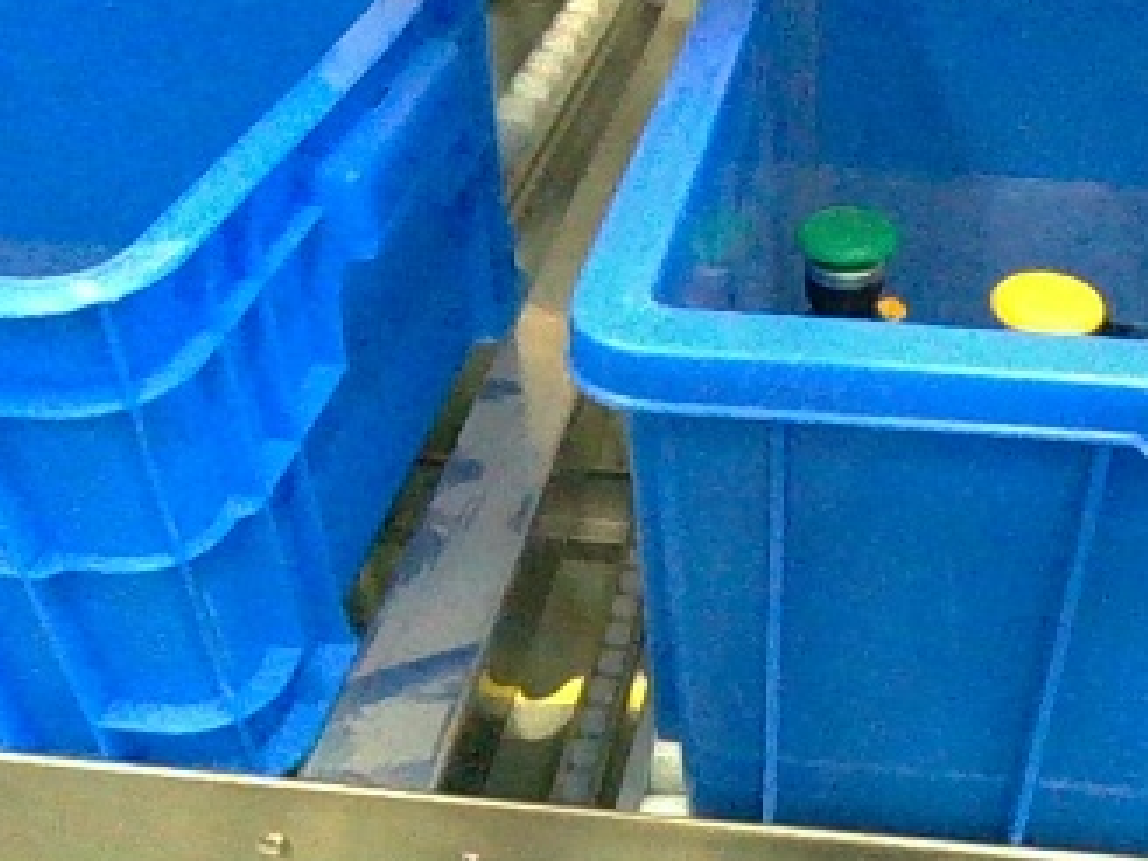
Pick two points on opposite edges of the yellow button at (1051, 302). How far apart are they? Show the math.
Physical span ≈ 4.5 cm
Edge pixels: (992, 302), (1104, 302)
Apparent span = 1104 − 992 = 112 px
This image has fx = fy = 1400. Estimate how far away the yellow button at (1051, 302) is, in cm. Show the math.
Distance = focal length × physical span / apparent span = 1400 × 4.5 / 112 = 56.2 cm
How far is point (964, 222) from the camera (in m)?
0.75
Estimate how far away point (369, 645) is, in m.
0.45
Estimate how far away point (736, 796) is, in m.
0.38
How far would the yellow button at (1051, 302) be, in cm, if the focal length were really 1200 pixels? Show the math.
Distance = focal length × physical span / apparent span = 1200 × 4.5 / 112 = 48.2 cm
